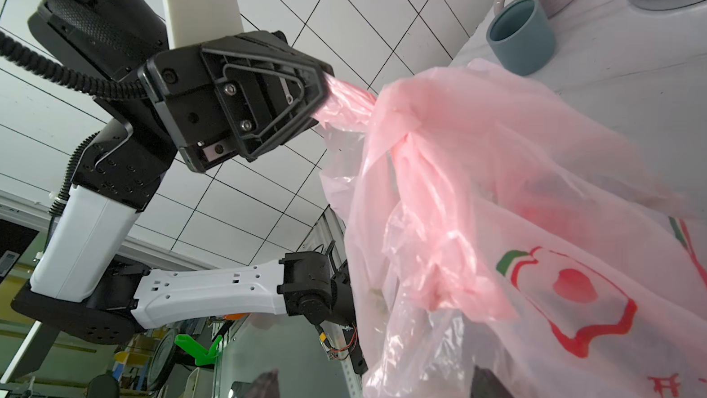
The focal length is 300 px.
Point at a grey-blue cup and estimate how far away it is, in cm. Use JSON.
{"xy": [521, 38], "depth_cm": 41.7}
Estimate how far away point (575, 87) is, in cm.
39.5
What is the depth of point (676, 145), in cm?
28.9
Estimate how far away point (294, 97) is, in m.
0.187
